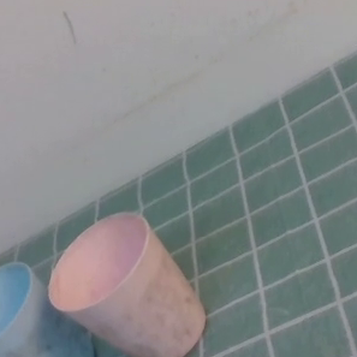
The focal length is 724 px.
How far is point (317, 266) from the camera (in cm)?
43.9
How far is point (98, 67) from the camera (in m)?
0.572
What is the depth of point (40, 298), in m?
0.465
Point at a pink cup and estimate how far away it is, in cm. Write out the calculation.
Location: (128, 290)
Edges: (87, 327), (176, 263)
Apparent span = sqrt((176 - 87)**2 + (327 - 263)**2) = 110 px
True span ~ 6.5 cm
Distance = focal length * true span / apparent span = 724 * 6.5 / 110 = 42.8 cm
